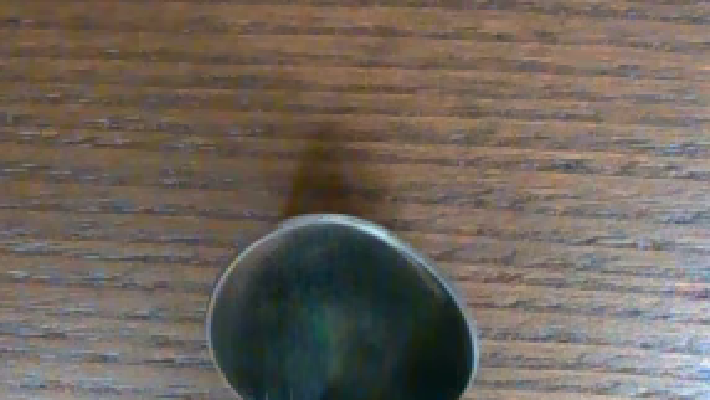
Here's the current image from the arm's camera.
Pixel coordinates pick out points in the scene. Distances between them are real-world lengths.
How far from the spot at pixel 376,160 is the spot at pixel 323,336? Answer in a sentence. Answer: The direct distance between the spot at pixel 323,336 and the spot at pixel 376,160 works out to 2.0 centimetres.
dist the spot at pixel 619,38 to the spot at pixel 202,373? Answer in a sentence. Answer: As the crow flies, the spot at pixel 619,38 to the spot at pixel 202,373 is 6.0 centimetres.
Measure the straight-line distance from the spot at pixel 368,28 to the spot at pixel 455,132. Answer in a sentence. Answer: The Euclidean distance from the spot at pixel 368,28 to the spot at pixel 455,132 measures 1.4 centimetres.
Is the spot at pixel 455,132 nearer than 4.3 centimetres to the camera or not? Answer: No.
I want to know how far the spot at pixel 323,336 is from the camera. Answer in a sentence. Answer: The spot at pixel 323,336 is at a depth of 8.7 centimetres.
